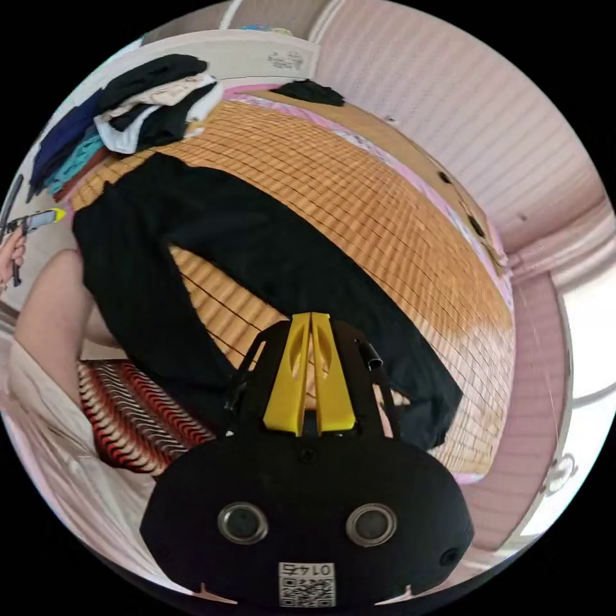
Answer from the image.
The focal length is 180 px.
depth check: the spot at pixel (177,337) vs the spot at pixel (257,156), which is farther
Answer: I think the spot at pixel (257,156).
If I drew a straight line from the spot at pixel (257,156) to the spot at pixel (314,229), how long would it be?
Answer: I'd say 0.285 metres.
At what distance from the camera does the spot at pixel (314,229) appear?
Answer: Maybe 0.337 metres.
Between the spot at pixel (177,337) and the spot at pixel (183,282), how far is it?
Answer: It's about 0.084 metres.
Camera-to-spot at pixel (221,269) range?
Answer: Approximately 0.261 metres.
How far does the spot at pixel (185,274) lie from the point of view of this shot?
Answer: Roughly 0.240 metres from the viewpoint.
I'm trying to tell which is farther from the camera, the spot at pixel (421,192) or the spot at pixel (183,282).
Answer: The spot at pixel (421,192) is further.
